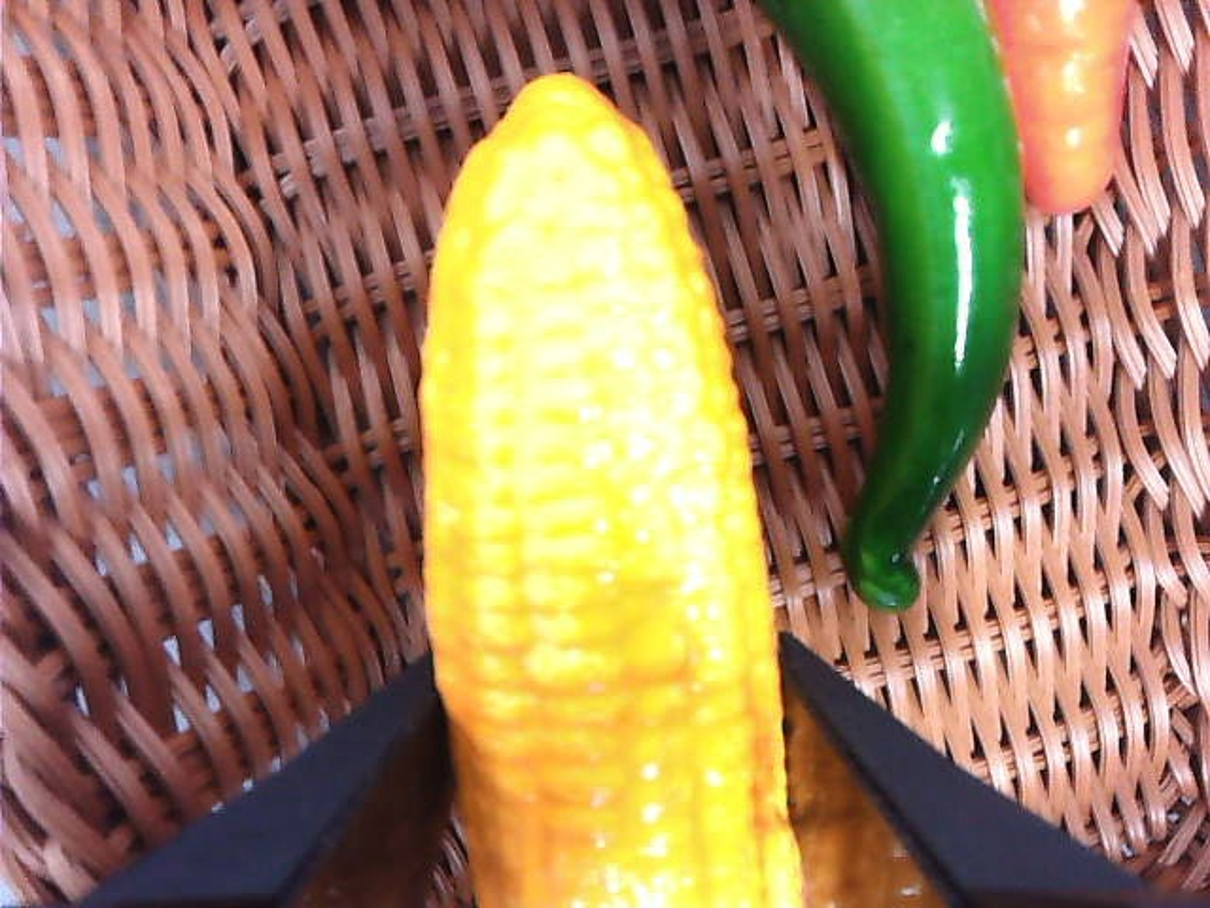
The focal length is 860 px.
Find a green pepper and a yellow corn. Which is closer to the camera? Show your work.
Green pepper: at (946, 284), depth ≈ 12.3 cm
Yellow corn: at (588, 532), depth ≈ 8.9 cm
Depths: 8.9 < 12.3
Answer: yellow corn
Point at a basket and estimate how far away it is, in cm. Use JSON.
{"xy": [191, 379], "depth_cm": 12.9}
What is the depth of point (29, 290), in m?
0.11
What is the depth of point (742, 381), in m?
0.15
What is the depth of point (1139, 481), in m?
0.15
